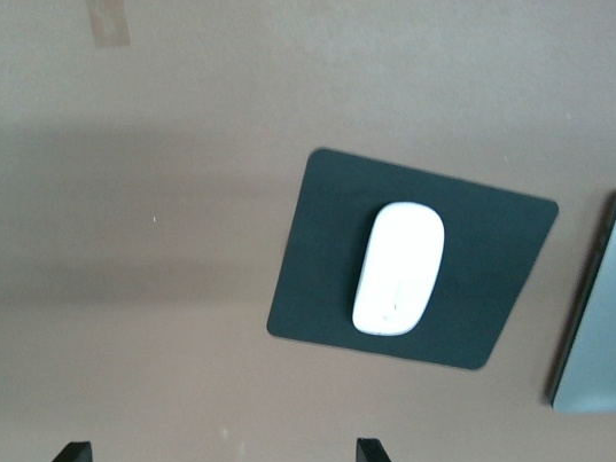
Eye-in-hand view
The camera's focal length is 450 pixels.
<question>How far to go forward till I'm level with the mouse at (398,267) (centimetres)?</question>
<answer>19</answer>
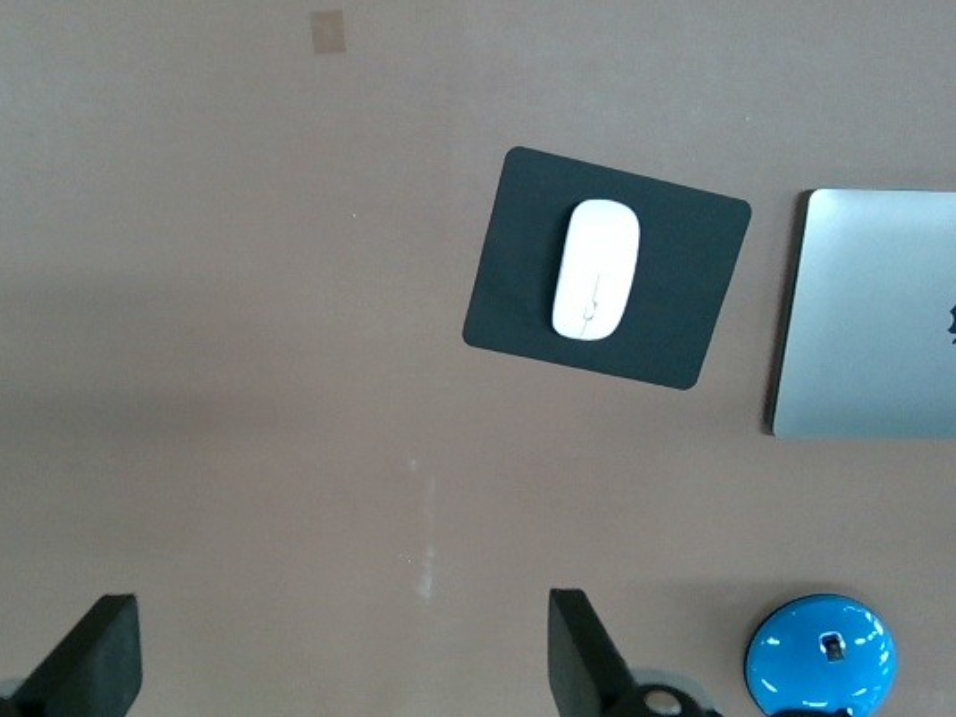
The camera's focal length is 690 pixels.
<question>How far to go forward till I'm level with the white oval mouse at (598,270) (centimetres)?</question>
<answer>39</answer>
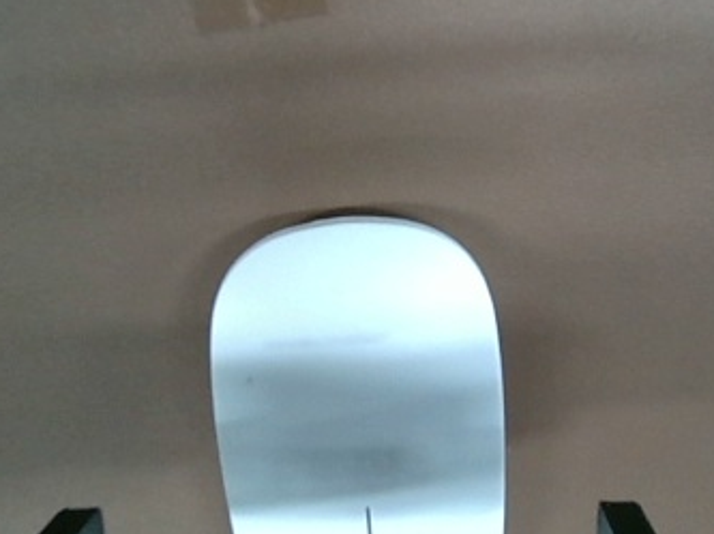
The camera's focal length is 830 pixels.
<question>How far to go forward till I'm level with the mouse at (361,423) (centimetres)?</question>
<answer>1</answer>
